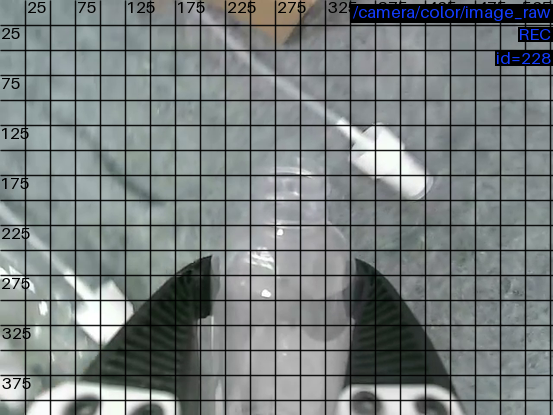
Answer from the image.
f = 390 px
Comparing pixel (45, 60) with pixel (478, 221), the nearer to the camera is pixel (45, 60).
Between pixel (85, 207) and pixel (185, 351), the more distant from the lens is pixel (85, 207).
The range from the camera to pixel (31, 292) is 19.9 centimeters.
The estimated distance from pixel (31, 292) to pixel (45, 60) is 11.5 centimeters.
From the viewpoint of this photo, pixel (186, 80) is 19.6 centimeters away.
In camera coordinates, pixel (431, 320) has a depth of 23.2 centimeters.
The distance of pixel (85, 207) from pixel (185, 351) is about 13.4 centimeters.
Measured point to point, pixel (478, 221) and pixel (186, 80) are 17.9 centimeters apart.
